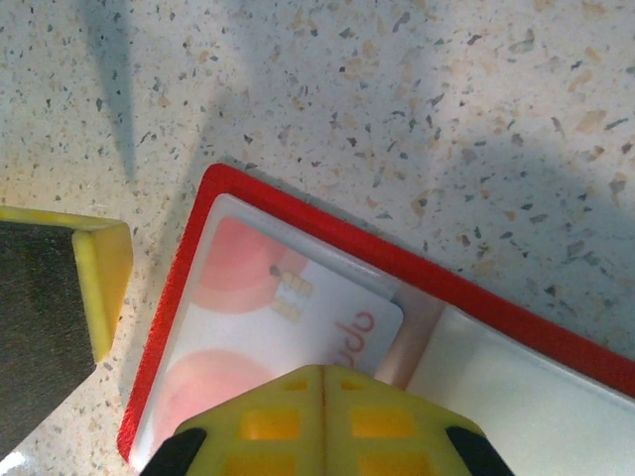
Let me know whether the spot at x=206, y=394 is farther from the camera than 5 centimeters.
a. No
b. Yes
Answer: b.
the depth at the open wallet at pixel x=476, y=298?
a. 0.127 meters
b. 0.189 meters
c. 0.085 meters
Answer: c.
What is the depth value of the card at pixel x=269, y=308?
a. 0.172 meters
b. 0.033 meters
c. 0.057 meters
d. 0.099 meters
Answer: d.
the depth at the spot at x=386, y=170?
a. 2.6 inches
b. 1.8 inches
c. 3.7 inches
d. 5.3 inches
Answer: c.
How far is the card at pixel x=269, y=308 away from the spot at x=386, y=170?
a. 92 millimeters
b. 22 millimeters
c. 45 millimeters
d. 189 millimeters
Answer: c.
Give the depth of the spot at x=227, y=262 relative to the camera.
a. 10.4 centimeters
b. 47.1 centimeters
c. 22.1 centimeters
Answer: a.
